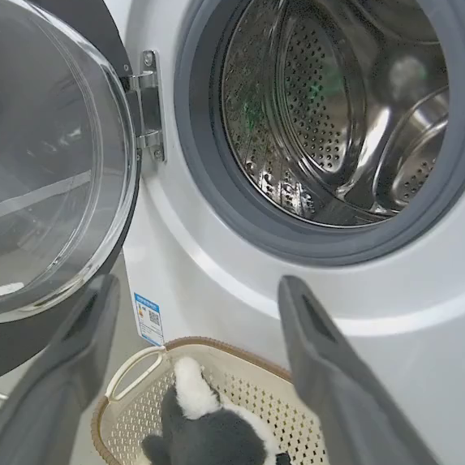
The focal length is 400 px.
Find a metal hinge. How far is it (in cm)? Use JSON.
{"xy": [144, 83], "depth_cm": 51.1}
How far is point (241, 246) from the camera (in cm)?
53.4
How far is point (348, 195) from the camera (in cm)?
78.1
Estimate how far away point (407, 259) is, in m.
0.386
